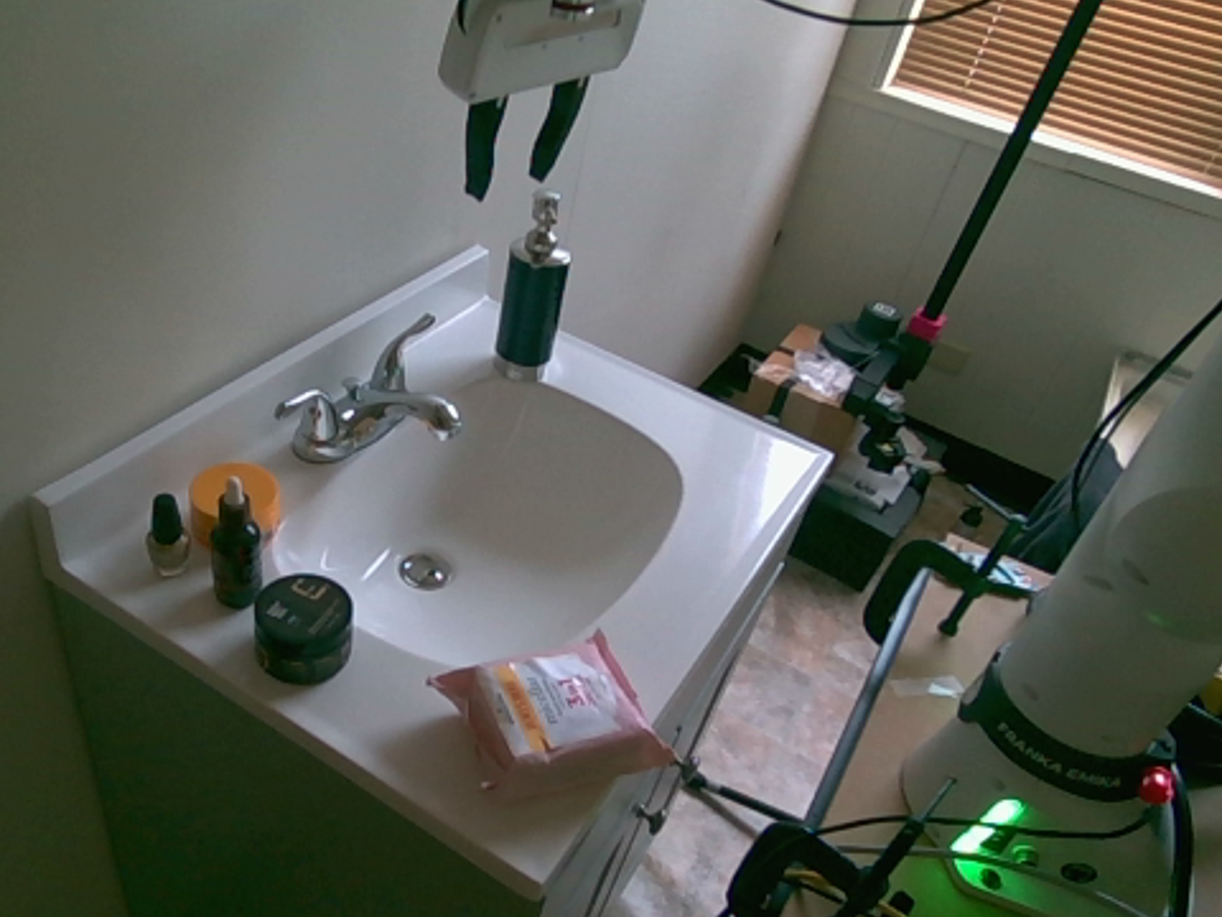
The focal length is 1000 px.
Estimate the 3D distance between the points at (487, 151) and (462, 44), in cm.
10.2
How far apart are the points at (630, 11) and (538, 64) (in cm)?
10.5
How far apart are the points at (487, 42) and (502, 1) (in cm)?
2.9
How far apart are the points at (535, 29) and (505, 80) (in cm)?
4.3
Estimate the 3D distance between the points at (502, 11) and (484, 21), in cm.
1.6
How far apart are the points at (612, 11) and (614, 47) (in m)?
0.03
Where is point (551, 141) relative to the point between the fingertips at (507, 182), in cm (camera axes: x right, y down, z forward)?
3.9, -3.5, -0.2
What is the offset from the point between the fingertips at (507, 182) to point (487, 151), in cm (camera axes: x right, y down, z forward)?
-1.8, -0.1, -6.6
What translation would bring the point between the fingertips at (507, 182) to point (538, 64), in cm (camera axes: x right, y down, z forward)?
2.2, -5.5, -10.3
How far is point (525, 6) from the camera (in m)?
0.74
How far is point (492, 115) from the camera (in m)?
0.81
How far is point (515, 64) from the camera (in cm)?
77.6
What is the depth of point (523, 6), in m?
0.74
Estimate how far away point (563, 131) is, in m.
0.89
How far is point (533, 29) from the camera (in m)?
0.77
